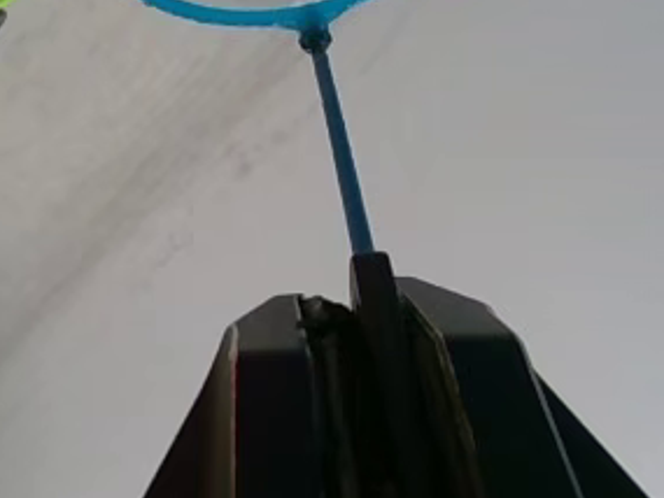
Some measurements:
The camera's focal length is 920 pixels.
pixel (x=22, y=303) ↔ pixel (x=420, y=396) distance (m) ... 0.933
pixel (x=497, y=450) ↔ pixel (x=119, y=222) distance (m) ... 0.883
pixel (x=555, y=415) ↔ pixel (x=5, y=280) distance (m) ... 0.941
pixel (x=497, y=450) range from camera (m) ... 0.065
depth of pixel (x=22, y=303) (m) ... 0.942
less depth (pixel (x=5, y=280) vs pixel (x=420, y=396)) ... pixel (x=420, y=396)
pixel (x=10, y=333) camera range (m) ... 0.949
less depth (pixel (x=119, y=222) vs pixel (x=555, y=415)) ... pixel (x=555, y=415)
